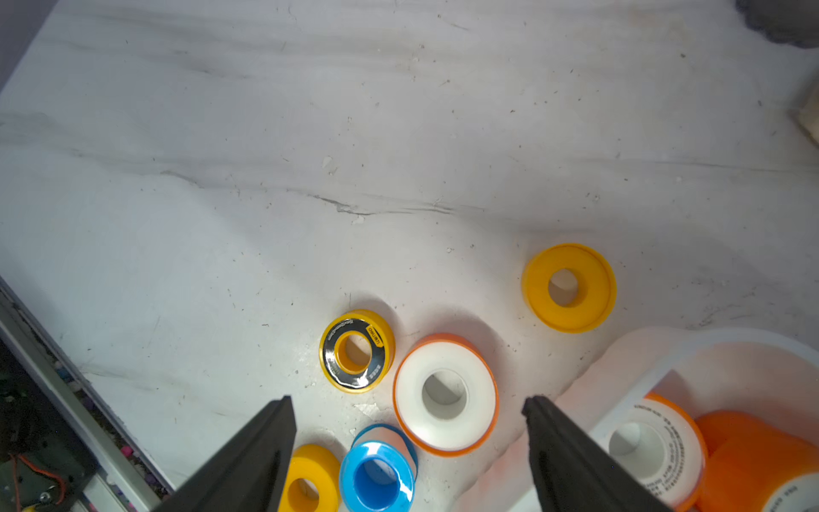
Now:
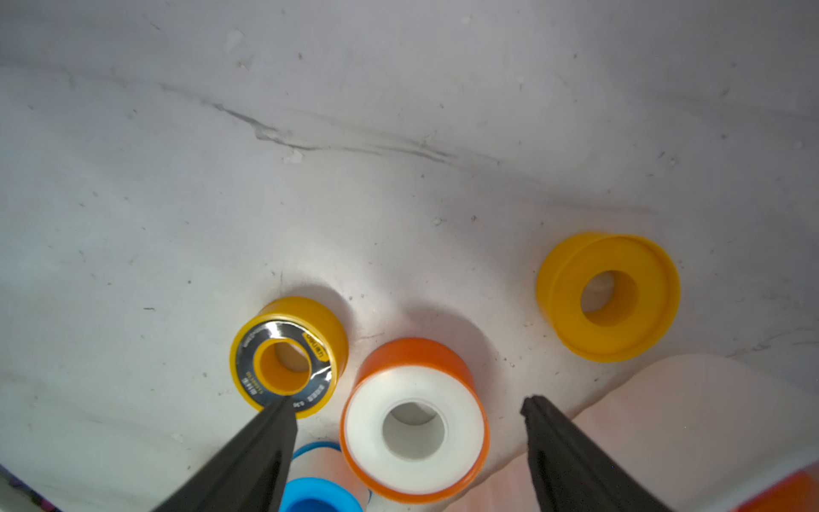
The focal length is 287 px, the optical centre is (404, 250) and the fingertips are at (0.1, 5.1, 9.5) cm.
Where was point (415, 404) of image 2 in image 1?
[444, 377]
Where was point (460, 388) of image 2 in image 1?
[475, 360]
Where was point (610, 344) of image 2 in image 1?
[576, 320]
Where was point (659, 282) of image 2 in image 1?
[599, 274]
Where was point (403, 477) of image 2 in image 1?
[441, 434]
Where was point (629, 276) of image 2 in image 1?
[577, 271]
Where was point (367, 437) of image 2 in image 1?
[412, 401]
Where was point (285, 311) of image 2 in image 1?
[354, 314]
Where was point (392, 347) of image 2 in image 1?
[425, 338]
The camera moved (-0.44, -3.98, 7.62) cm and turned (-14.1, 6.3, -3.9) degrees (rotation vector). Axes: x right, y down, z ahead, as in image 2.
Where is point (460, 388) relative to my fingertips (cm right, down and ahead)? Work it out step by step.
Same point in image 1: (475, 360)
Lens distortion: small
With the camera's turn undone = (475, 360) rotated by (14.1, -6.3, 3.9) degrees = (434, 286)
Shift in y = 286 - 388 = -102 px
Pixels from centre = 286 - 250 = 36 px
Depth = (focal length * move down - pixels from centre * move ahead) / shift = (287 * (-3.98) - 36 * 7.62) / (-102) = (-1142.26 - 274.32) / (-102) = -1416.58 / (-102) = 13.9 cm
Right of the camera ~ 2.7 cm
Down from the camera ~ 6.2 cm
From the fingertips = (right, down, depth) - fingertips = (2.7, 6.2, 13.9) - (0.1, 5.1, 9.5) = (2.6, 1.1, 4.4) cm
Is that point where the fingertips would close? no
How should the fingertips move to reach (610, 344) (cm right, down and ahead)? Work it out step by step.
Same point in image 1: (576, 320)
Lens distortion: small
With the camera's turn undone = (576, 320) rotated by (14.1, -6.3, 3.9) degrees = (529, 256)
Shift in y = 256 - 344 = -88 px
Pixels from centre = 256 - 250 = 6 px
Depth = (focal length * move down - pixels from centre * move ahead) / shift = (287 * (-3.98) - 6 * 7.62) / (-88) = (-1142.26 - 45.72) / (-88) = -1187.98 / (-88) = 13.5 cm
Right of the camera ~ 9.7 cm
Down from the camera ~ 4.1 cm
From the fingertips = (right, down, depth) - fingertips = (9.7, 4.1, 13.5) - (0.1, 5.1, 9.5) = (9.6, -1.0, 4.0) cm
Is that point where the fingertips would close? no
